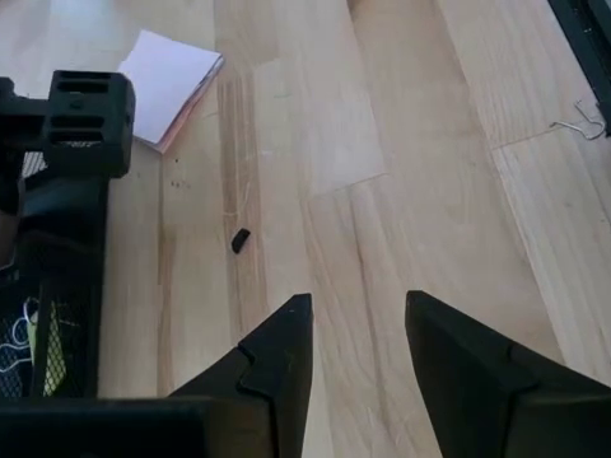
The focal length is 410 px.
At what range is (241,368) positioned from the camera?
0.07m

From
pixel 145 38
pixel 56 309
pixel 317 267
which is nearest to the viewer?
pixel 317 267

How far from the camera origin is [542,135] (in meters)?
0.17

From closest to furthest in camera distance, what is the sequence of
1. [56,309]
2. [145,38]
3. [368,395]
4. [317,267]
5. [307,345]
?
[307,345]
[368,395]
[317,267]
[56,309]
[145,38]

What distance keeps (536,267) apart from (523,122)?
2.53 inches

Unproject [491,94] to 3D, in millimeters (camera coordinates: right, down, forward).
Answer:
(85, -61, 185)

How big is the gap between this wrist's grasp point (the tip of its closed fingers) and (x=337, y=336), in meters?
0.08

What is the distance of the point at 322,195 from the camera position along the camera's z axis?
8.12 inches

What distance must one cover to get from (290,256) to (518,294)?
102 mm

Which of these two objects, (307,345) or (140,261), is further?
(140,261)

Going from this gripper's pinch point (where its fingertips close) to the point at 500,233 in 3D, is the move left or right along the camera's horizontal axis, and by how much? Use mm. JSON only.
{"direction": "right", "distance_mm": 66}

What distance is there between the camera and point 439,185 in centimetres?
18.2

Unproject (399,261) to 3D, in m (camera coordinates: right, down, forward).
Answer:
(0.041, 0.014, 0.179)

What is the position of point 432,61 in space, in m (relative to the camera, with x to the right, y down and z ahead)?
(0.063, -0.083, 0.204)

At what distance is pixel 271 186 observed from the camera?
0.22 meters

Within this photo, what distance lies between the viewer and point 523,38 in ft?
0.61

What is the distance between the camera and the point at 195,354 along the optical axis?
0.686 ft

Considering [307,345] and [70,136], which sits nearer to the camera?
[307,345]

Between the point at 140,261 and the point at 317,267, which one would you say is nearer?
the point at 317,267

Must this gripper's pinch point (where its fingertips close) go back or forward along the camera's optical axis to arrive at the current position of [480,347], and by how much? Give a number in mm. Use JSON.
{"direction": "back", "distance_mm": 38}

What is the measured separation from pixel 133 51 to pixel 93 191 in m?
0.12

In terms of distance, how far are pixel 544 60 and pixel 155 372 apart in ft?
0.79

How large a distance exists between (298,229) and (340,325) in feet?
0.17

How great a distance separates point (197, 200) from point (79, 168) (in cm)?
6.5

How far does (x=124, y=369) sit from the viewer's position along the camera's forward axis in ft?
0.74

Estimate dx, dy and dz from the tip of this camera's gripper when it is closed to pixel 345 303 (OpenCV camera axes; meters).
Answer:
(0.004, 0.013, 0.074)

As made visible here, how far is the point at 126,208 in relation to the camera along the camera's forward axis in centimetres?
26.6
